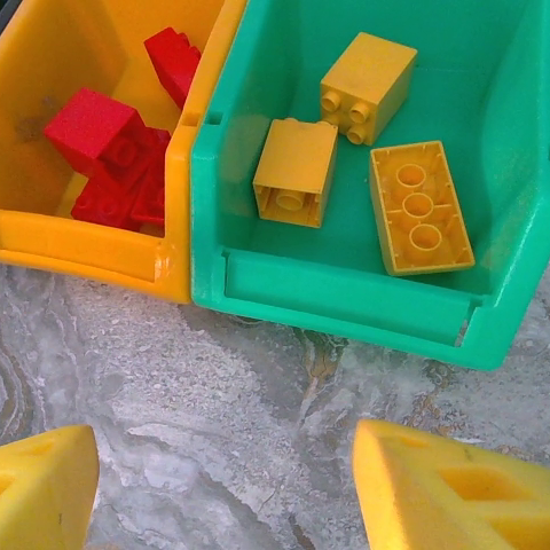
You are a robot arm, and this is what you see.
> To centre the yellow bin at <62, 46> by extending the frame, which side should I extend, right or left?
Left
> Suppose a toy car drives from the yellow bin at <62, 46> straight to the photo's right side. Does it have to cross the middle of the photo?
Yes
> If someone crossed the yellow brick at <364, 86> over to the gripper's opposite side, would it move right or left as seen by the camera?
Left
